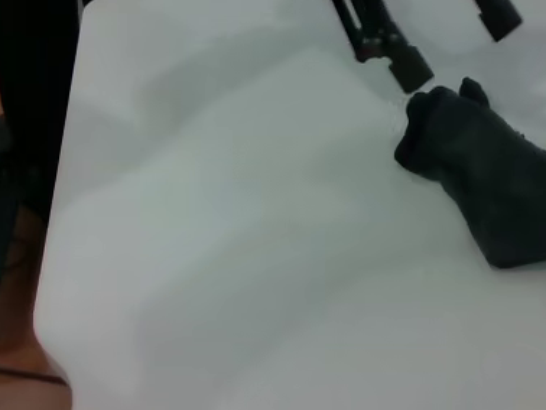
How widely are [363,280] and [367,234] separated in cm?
3.3

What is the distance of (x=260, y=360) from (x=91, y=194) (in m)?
0.17

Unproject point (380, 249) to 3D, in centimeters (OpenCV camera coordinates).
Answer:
(5.4, 2.2, 43.6)

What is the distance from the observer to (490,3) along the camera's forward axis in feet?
1.56

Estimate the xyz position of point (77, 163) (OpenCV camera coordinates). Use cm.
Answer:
(-11.6, -2.5, 53.1)

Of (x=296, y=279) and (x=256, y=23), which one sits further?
(x=256, y=23)

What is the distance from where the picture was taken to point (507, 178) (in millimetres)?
402

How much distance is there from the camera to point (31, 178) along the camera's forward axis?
1.64 metres

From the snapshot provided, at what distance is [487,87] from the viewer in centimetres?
53.3

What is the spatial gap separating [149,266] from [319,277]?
0.293ft

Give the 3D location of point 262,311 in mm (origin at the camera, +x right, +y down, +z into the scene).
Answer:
(-5, 50, 414)

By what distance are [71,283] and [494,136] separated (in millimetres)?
222

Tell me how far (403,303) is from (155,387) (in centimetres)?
11.8

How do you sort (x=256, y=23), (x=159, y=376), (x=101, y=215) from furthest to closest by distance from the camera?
(x=256, y=23), (x=101, y=215), (x=159, y=376)

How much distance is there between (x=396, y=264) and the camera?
1.394 feet

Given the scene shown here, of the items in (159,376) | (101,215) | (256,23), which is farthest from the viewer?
(256,23)

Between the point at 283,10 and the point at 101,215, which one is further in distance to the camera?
the point at 283,10

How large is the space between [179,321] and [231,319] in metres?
0.03

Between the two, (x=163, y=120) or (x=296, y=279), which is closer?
(x=296, y=279)

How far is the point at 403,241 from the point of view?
437 millimetres

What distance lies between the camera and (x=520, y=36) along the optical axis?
0.57m

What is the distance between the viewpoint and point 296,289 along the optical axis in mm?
422

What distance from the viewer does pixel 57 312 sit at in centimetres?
43.5
